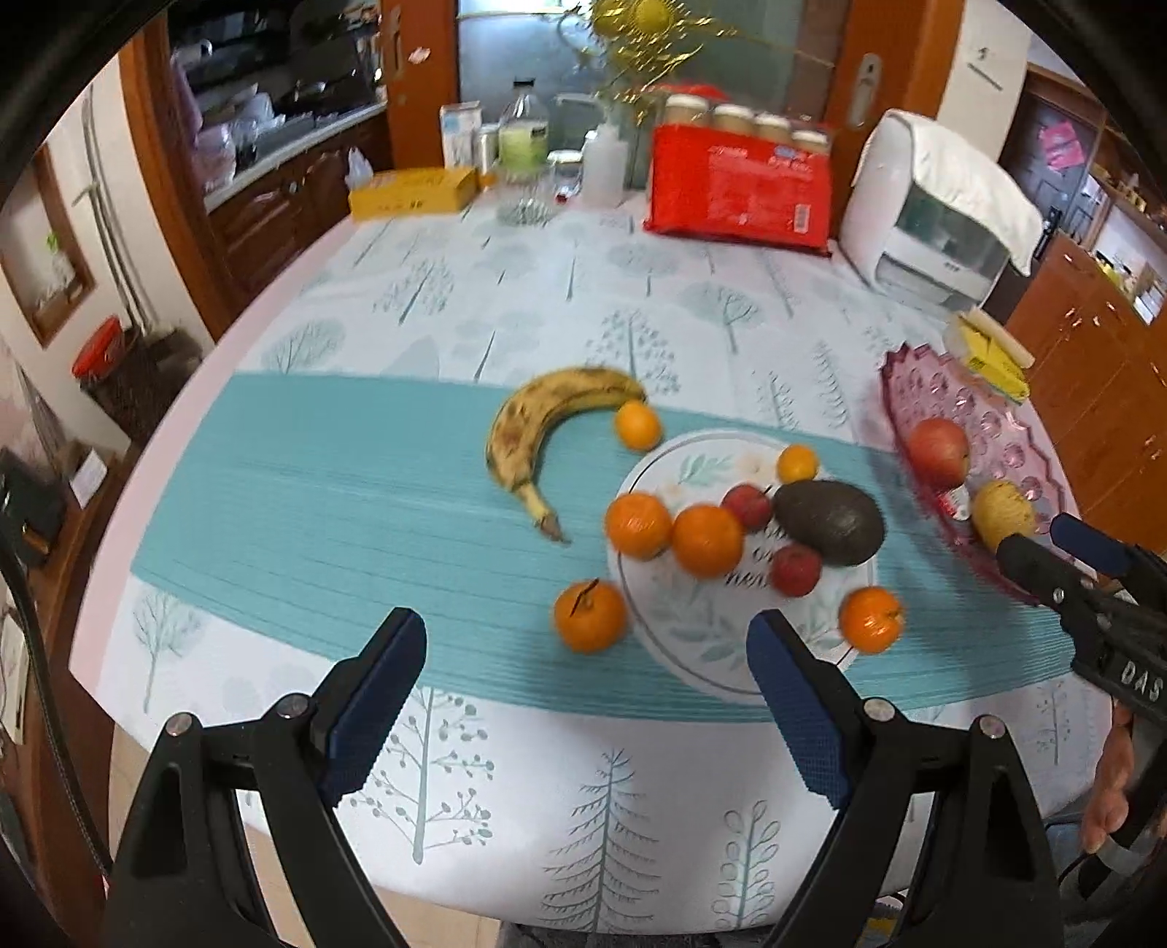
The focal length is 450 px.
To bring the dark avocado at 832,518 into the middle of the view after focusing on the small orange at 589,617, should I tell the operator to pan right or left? Right
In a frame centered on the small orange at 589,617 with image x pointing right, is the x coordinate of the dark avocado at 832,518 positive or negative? Positive
